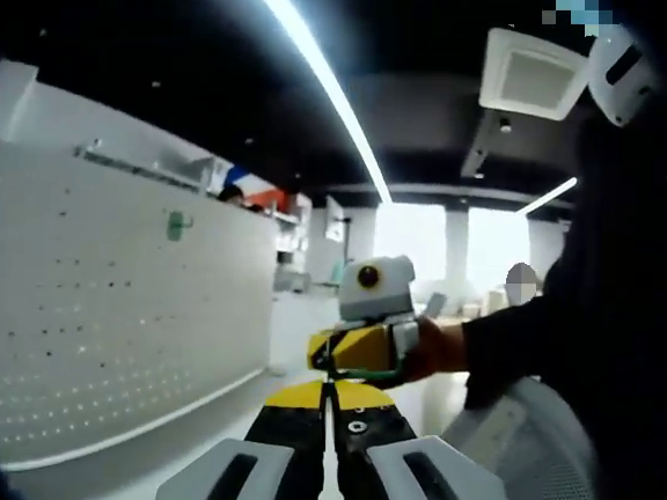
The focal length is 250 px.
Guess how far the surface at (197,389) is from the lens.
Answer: Depth: 0.33 meters.
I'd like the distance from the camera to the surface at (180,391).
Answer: That's 0.29 meters.
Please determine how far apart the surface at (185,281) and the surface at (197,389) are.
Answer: Just about 0.20 meters.
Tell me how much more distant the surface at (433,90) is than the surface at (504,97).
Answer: 0.72 meters, approximately.
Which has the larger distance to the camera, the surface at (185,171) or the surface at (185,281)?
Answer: The farther one is the surface at (185,171).
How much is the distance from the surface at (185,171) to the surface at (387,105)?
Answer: About 2.62 meters.
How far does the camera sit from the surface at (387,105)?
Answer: I'd say 2.52 meters.
